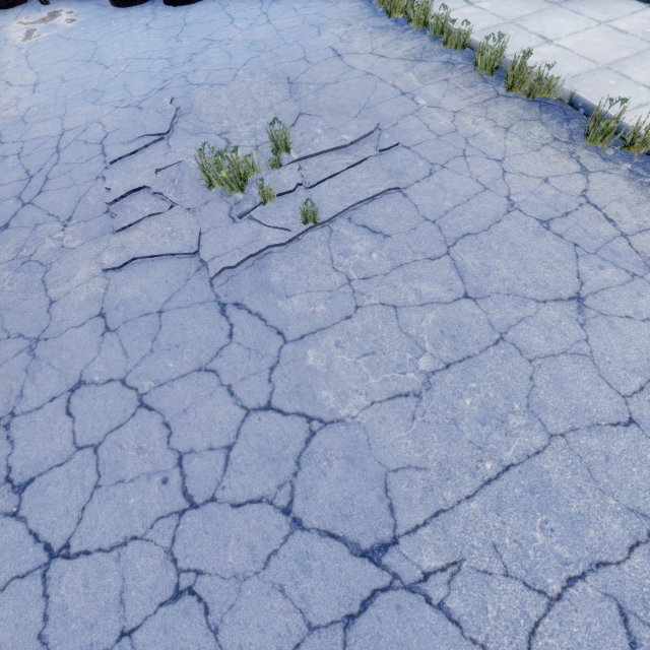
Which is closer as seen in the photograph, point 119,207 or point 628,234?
point 628,234

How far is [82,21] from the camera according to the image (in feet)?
25.7

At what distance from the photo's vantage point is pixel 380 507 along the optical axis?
2.20 meters

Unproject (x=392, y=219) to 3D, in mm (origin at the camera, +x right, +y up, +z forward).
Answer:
(731, 1137, 3516)

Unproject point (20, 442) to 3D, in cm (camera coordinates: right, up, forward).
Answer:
(-251, -97, 269)

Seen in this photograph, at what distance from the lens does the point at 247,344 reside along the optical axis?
293 centimetres

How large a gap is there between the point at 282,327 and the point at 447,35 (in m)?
5.66

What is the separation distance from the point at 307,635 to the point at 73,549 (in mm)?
1697

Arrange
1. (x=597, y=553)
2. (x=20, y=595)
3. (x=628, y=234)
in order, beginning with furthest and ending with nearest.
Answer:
(x=628, y=234) → (x=20, y=595) → (x=597, y=553)

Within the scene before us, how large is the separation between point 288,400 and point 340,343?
25.8 inches

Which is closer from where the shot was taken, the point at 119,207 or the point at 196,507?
the point at 196,507

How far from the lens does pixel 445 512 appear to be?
214 cm

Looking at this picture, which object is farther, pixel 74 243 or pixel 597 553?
pixel 74 243

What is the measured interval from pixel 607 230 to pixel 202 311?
4.02m

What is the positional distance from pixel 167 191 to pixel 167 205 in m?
0.23

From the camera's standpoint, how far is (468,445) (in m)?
2.33

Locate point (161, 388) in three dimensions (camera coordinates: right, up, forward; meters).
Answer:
(-1.40, -0.55, 2.80)

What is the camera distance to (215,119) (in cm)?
492

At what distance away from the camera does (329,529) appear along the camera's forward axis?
216 centimetres

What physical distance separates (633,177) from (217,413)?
190 inches

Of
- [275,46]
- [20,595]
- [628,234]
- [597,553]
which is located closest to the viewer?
[597,553]

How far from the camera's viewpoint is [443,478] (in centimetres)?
224

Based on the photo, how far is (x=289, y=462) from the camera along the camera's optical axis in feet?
7.86
